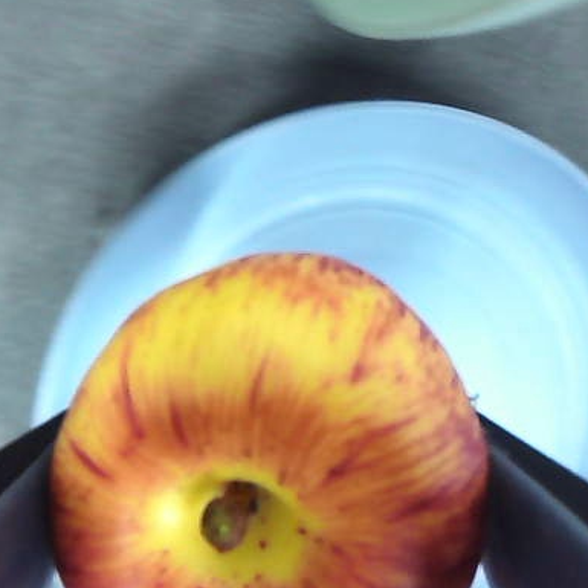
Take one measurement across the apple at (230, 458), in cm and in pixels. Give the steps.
Physical size ≈ 6.4 cm
Endpoints: (54, 458), (486, 458)
Size in the image = 486 − 54 = 432 px
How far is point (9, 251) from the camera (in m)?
0.20
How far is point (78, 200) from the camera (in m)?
0.20
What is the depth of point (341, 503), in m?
0.09
